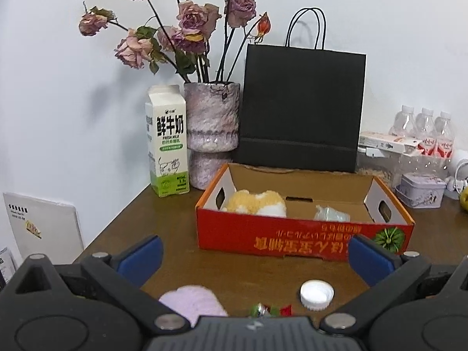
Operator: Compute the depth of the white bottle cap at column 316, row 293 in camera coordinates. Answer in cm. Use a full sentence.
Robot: The white bottle cap at column 316, row 293 has a depth from the camera of 32.2 centimetres.
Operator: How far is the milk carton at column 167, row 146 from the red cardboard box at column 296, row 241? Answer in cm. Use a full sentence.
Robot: Taking depth into account, the milk carton at column 167, row 146 and the red cardboard box at column 296, row 241 are 33.2 centimetres apart.
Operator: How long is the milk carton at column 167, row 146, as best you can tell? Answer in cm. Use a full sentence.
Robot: Physically, the milk carton at column 167, row 146 is about 23.6 centimetres in length.
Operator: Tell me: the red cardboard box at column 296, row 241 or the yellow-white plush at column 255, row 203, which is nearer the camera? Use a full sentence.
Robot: Looking at the red cardboard box at column 296, row 241 and the yellow-white plush at column 255, row 203, what sits nearer the lens is the red cardboard box.
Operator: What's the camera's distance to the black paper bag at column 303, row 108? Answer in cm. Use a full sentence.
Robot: The distance from the camera to the black paper bag at column 303, row 108 is 58.8 centimetres.
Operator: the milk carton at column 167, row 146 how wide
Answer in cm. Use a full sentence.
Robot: In reality, the milk carton at column 167, row 146 is 8.3 centimetres wide.
